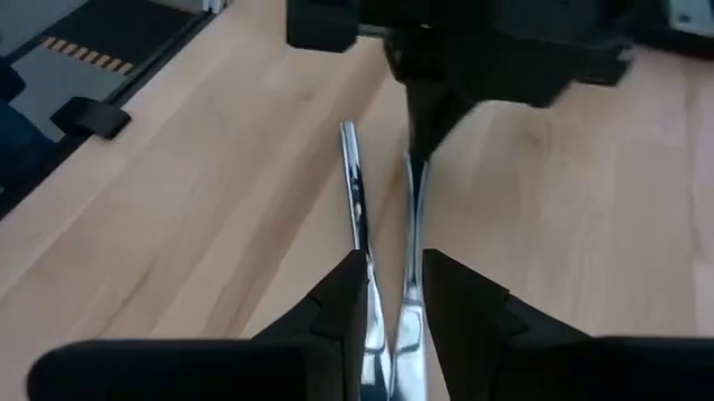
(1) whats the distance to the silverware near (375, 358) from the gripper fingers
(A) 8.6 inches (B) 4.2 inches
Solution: (B) 4.2 inches
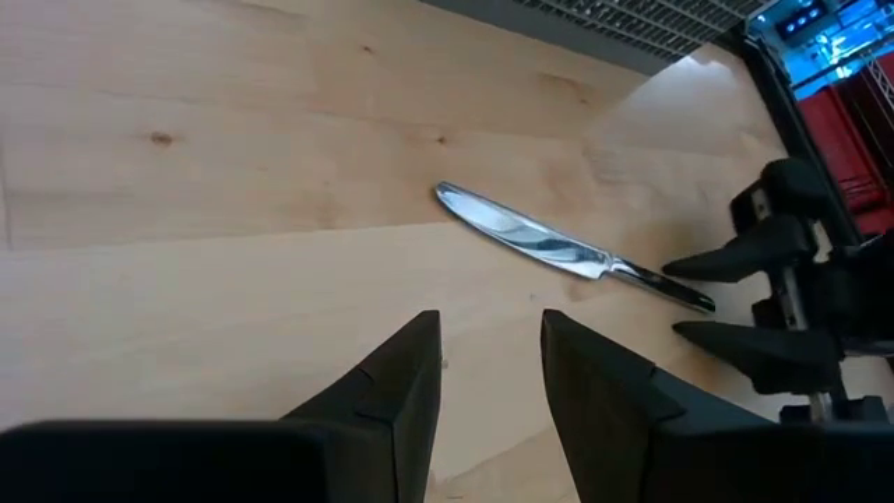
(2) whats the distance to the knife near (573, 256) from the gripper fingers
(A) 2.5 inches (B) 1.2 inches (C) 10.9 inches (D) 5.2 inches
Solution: (D) 5.2 inches
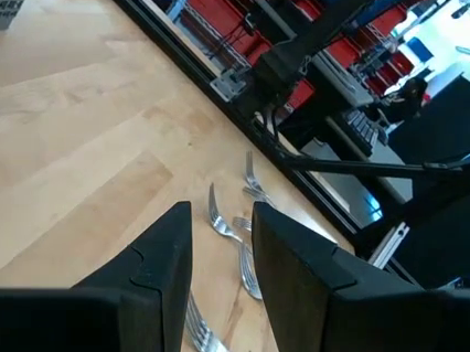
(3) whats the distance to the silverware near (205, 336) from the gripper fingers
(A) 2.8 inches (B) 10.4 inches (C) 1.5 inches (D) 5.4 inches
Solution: (B) 10.4 inches
